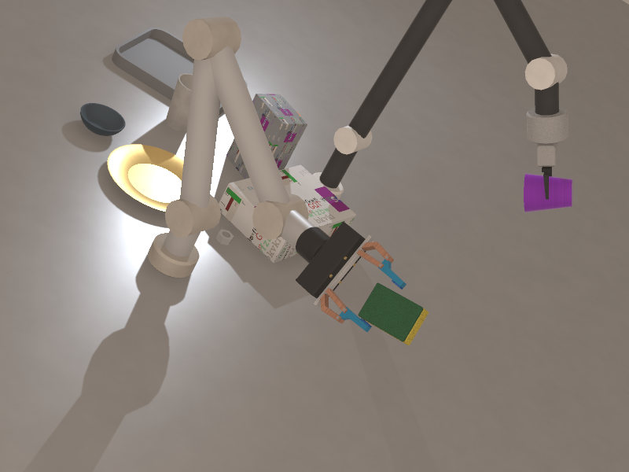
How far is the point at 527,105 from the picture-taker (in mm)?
3119

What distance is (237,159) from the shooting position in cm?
216.2

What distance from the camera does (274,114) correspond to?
2.078 meters

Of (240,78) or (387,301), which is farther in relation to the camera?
(240,78)

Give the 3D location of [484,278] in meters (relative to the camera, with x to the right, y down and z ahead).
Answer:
(0.345, 0.087, 2.260)

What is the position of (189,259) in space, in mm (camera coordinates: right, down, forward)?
(-204, 38, 1814)

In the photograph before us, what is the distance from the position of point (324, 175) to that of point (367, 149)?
1.014ft

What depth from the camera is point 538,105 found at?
188.7 cm

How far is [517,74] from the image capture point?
129.10 inches

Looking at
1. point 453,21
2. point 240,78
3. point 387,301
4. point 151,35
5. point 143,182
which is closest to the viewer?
point 387,301

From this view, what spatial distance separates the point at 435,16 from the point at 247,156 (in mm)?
497

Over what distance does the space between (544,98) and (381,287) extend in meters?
0.501

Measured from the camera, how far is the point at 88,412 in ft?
4.949

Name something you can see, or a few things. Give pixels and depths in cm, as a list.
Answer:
- nut [224,237]: 194.6 cm
- sponge [393,314]: 157.8 cm

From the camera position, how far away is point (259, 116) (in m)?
2.107

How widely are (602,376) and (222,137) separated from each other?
0.885 meters

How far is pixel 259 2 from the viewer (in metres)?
2.851

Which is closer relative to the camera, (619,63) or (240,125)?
(240,125)
